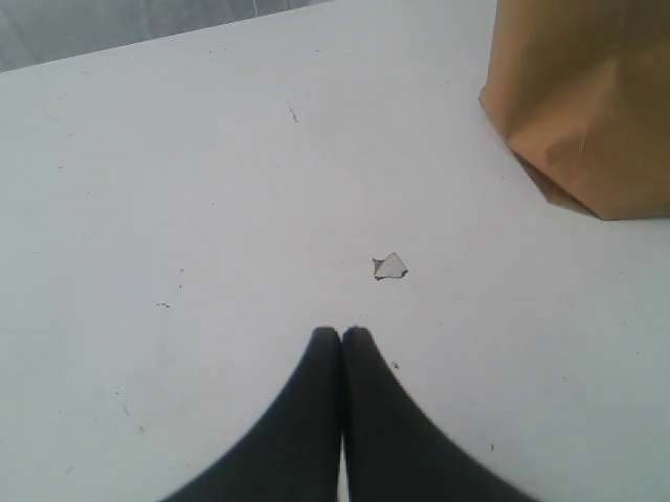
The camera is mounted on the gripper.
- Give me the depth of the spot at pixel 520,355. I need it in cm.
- approx. 26.5 centimetres
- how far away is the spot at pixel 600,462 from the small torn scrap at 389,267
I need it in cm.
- approx. 14.6 centimetres
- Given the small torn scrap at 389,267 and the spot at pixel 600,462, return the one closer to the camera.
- the spot at pixel 600,462
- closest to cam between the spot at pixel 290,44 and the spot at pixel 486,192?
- the spot at pixel 486,192
